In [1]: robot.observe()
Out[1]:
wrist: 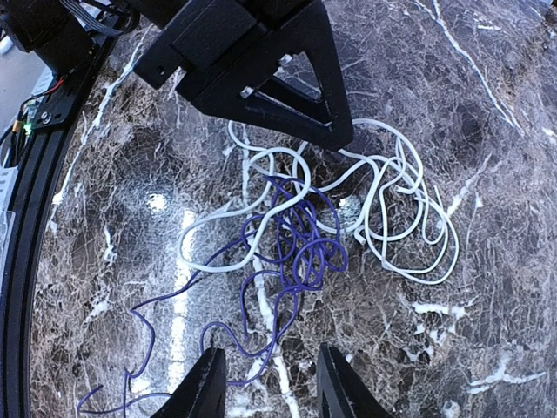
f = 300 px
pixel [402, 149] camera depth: 19.9 cm
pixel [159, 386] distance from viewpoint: 16.5 cm
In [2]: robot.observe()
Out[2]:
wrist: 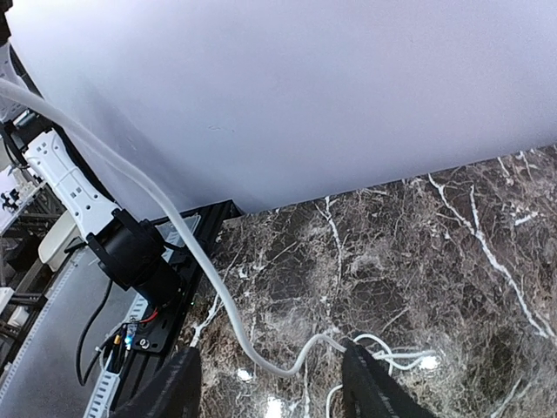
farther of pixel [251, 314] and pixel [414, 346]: Pixel [251, 314]
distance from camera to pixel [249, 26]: 35.6 cm
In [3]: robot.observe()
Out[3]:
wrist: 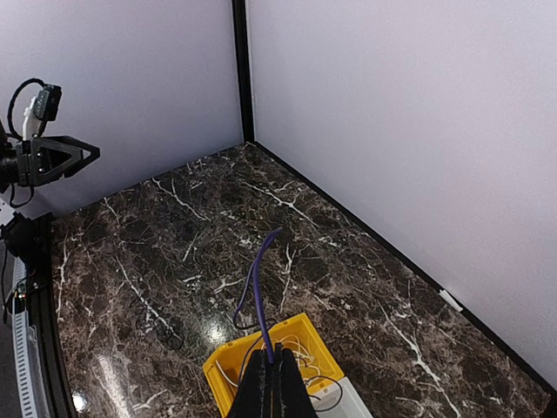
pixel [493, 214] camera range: 40.3 cm
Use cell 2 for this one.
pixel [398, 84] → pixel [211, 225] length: 39.0 cm
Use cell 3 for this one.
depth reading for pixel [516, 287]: 39.2 cm
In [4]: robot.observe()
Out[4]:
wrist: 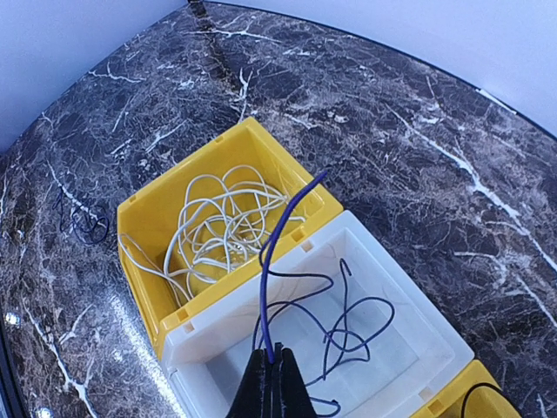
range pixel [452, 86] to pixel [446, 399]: 36.0 cm
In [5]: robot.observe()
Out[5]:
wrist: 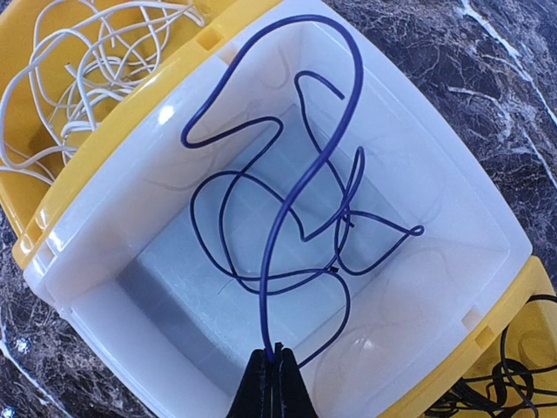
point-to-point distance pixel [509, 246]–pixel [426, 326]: 3.9 cm
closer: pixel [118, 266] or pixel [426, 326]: Pixel [426, 326]
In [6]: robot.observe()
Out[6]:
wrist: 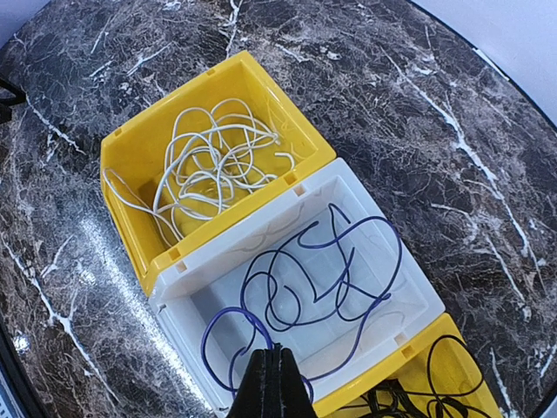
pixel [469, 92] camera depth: 27.4 cm
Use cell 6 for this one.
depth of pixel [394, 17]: 31.0 cm
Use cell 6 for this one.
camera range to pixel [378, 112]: 27.7 cm
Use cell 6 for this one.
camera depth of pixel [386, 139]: 26.9 cm
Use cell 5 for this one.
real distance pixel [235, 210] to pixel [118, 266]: 7.1 cm
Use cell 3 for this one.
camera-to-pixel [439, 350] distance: 43.5 cm
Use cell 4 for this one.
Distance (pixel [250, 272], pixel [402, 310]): 9.6 cm
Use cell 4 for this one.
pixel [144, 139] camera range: 39.2 cm
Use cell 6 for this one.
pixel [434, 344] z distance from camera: 15.5 cm
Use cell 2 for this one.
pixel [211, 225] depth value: 53.4 cm
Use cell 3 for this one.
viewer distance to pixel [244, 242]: 65.7 cm
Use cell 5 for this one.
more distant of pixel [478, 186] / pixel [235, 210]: Pixel [235, 210]
